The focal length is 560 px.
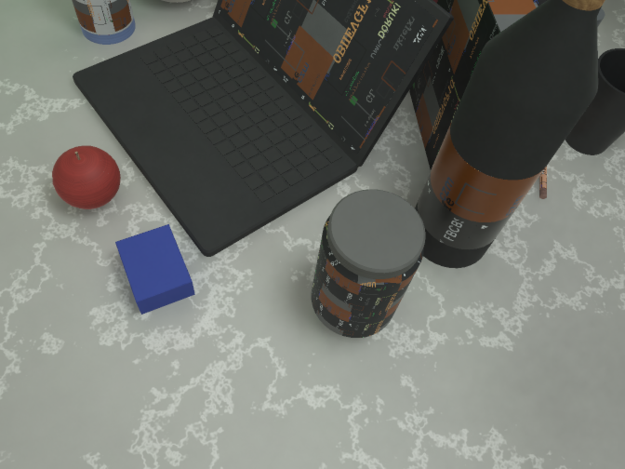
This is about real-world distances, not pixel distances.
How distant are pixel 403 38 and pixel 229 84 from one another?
0.228m

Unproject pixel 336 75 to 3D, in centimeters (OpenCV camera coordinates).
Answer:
(2.7, -17.7, 63.1)

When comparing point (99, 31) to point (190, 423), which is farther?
point (99, 31)

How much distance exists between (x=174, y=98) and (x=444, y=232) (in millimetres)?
353

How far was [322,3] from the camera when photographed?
62.2cm

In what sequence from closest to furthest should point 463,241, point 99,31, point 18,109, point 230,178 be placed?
point 463,241
point 230,178
point 18,109
point 99,31

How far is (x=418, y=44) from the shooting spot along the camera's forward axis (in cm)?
55.4

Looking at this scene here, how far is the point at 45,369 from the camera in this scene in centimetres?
50.5

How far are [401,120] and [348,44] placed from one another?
0.129 m

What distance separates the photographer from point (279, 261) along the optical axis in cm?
58.1

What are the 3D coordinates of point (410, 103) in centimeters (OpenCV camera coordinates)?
(12.4, -16.5, 71.3)

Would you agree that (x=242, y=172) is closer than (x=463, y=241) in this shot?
No

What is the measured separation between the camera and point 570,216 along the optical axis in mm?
642

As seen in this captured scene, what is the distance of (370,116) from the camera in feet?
2.006

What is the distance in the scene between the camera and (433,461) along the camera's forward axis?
492 mm

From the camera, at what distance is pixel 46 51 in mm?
707

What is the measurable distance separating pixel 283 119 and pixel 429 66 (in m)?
0.178
